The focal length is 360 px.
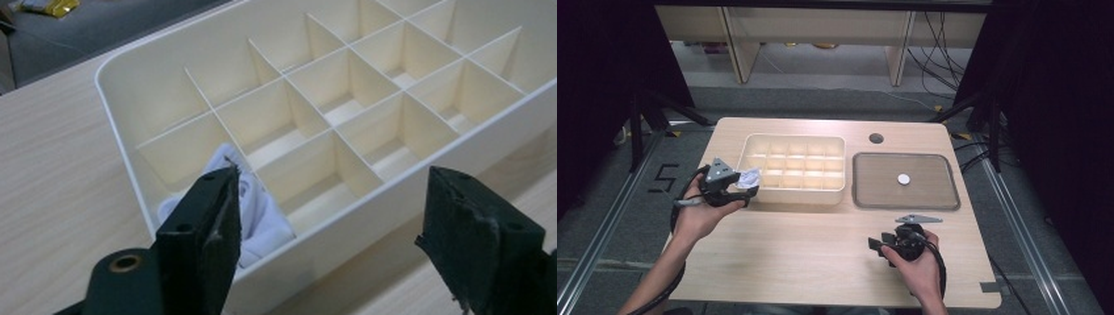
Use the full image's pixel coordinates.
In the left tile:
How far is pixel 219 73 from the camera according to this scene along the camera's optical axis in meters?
0.310

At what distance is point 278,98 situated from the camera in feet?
0.903

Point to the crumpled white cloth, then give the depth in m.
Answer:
(255,218), 0.196 m

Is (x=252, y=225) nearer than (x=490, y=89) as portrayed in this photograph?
Yes

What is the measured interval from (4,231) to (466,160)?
33.2cm

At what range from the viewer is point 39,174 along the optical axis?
0.318 m

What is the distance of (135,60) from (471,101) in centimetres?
25.2

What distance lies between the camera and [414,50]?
0.960ft

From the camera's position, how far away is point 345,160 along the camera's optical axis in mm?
232

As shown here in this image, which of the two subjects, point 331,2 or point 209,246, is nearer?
point 209,246

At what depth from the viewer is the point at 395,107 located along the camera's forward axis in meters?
0.243

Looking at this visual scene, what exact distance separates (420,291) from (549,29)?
20.3cm

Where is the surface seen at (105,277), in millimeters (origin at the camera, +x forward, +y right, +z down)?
(65, -30, 21)

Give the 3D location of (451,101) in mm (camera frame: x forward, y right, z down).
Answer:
(278, 138, -44)

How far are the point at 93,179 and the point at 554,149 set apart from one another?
1.171ft

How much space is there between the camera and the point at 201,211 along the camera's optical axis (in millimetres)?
78

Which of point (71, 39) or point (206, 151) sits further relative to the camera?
point (71, 39)

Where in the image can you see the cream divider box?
(368, 108)

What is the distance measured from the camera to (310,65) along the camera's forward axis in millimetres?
269
